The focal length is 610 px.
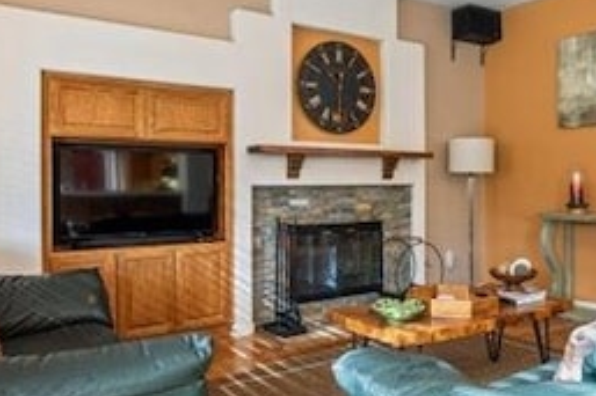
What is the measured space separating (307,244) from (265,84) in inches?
49.1

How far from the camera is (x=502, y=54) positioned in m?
5.47

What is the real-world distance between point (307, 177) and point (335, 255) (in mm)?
675

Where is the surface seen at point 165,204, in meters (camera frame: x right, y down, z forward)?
(-0.86, 0.04, 4.29)

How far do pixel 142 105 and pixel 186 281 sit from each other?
1.22 metres

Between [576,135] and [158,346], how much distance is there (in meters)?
4.22

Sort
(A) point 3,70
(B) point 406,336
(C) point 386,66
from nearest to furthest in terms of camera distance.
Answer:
(B) point 406,336 < (A) point 3,70 < (C) point 386,66

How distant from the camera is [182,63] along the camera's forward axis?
13.9 ft

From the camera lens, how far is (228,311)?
14.5 ft

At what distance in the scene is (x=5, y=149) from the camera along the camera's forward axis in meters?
3.78

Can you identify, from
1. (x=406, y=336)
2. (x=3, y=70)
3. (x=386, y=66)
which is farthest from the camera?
(x=386, y=66)

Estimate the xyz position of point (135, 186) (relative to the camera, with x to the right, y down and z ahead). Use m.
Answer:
(-1.03, -0.08, 4.19)

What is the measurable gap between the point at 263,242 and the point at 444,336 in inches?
83.4

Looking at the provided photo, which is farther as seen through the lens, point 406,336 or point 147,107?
point 147,107

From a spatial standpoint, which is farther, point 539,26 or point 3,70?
point 539,26

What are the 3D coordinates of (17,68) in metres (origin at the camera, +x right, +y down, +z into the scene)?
(-1.60, -0.77, 3.79)

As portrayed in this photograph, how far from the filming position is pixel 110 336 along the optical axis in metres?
2.68

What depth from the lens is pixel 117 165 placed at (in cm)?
414

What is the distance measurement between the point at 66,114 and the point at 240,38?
1276mm

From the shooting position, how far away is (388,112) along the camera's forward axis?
5043 millimetres

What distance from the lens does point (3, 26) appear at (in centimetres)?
375

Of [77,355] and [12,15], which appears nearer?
[77,355]

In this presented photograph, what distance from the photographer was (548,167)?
5048 mm
